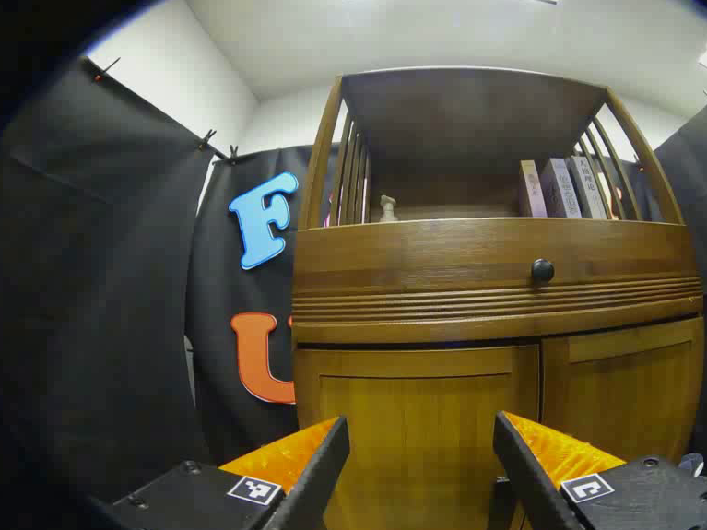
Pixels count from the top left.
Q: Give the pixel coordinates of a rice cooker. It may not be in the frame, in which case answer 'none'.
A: none
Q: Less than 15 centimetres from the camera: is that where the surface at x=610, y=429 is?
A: No.
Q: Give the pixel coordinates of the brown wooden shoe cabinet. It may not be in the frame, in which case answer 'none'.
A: x=486, y=265
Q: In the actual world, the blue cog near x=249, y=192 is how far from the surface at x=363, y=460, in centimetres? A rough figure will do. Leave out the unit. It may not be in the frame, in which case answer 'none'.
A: none
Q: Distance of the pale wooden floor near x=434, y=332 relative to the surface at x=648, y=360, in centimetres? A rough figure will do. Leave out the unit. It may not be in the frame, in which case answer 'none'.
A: none
